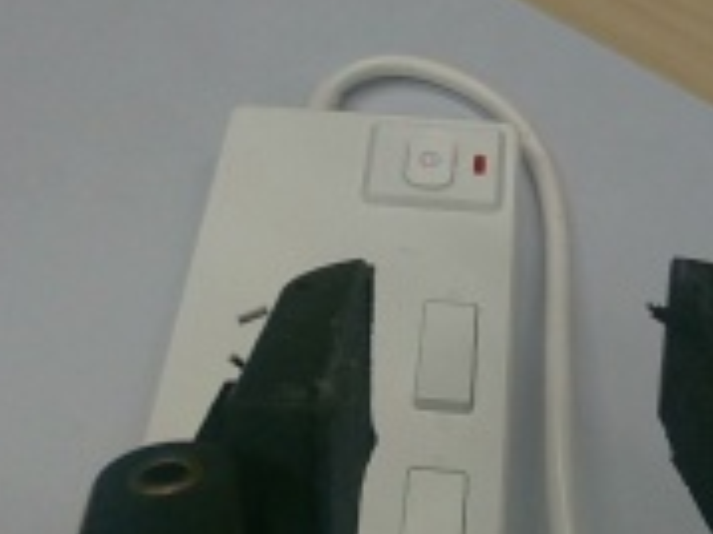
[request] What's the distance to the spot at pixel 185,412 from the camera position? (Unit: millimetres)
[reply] Approximately 211 mm.
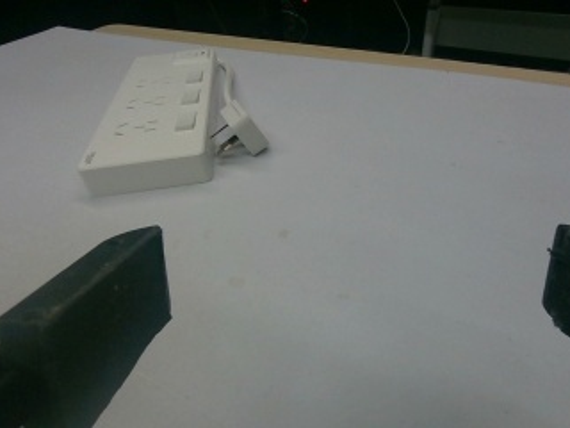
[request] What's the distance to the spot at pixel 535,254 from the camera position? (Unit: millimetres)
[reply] Approximately 204 mm.
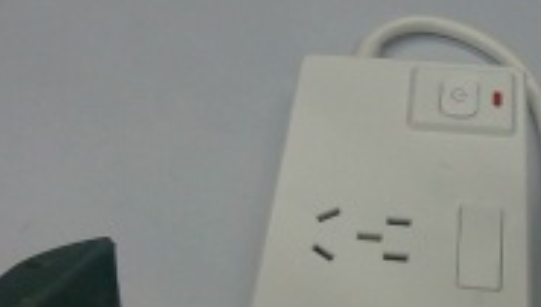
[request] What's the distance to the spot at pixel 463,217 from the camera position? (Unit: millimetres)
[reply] Approximately 200 mm.
